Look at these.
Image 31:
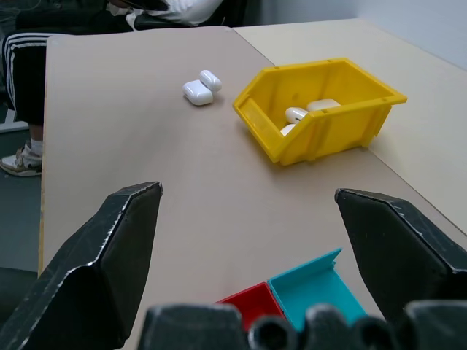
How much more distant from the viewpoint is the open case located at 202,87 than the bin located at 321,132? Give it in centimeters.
11.9 centimetres.

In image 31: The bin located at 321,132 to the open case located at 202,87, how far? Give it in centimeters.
20.3 centimetres.

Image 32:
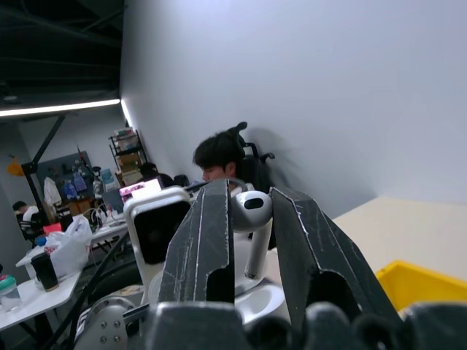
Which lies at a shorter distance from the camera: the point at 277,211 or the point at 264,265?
The point at 277,211.

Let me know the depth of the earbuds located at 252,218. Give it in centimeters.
9.8 centimetres.

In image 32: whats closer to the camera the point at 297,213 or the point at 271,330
The point at 271,330.

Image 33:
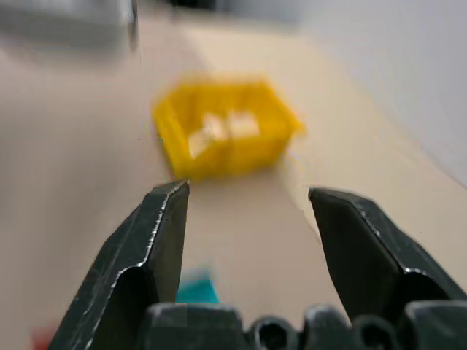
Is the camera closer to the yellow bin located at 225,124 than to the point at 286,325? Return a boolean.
False

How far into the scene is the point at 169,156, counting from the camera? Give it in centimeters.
33.9 centimetres.

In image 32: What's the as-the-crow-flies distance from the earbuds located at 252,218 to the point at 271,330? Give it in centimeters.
5.0 centimetres.

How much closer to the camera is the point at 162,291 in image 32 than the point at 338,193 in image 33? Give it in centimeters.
2.6 centimetres.

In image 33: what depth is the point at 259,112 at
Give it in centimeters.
42.7 centimetres.

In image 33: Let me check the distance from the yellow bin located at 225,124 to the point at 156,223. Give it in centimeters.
34.4 centimetres.

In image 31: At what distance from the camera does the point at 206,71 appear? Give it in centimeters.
43.7 centimetres.

